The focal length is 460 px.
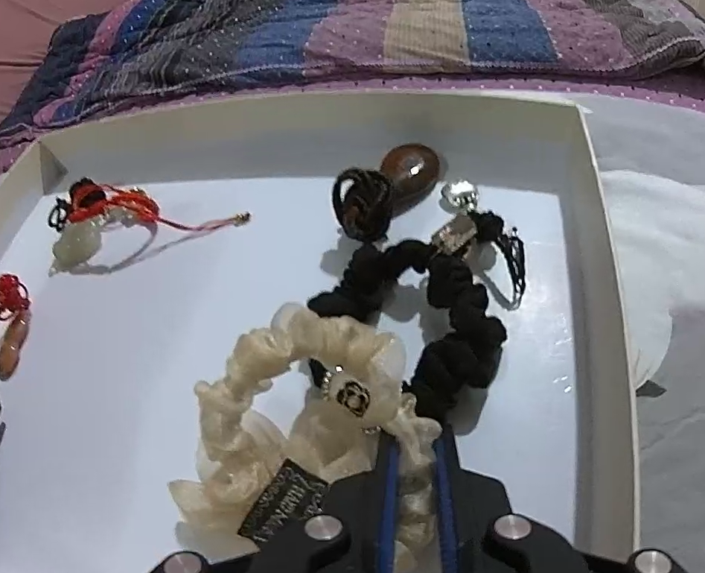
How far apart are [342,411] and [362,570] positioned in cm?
5.2

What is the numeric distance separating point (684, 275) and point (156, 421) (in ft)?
0.694

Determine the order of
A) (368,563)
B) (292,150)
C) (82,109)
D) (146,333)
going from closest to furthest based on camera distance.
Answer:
(368,563), (146,333), (292,150), (82,109)

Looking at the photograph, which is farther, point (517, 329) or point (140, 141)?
point (140, 141)

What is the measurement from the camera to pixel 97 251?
21.2 centimetres

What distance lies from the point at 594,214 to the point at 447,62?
731mm

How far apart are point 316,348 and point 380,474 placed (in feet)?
0.132

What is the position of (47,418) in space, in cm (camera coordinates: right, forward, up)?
(-13.2, 15.8, -5.2)

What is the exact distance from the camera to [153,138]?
9.12 inches

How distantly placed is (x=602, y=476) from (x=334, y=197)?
133mm

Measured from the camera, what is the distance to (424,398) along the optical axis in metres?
0.128

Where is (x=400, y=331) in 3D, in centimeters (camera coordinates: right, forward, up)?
(1.7, 15.6, -1.5)

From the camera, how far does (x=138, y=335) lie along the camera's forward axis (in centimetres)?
17.5

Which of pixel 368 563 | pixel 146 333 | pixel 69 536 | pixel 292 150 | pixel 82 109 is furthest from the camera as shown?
pixel 82 109

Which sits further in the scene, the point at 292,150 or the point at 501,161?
the point at 292,150

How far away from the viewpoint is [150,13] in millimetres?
1182

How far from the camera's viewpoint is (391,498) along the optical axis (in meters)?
0.083

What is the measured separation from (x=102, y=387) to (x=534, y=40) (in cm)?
87.6

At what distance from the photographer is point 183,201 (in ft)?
0.724

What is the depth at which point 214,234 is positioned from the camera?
0.662 feet

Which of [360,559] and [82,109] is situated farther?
[82,109]

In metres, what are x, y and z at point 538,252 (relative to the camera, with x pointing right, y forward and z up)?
(0.072, 0.167, 0.014)

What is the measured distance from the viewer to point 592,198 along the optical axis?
147 millimetres
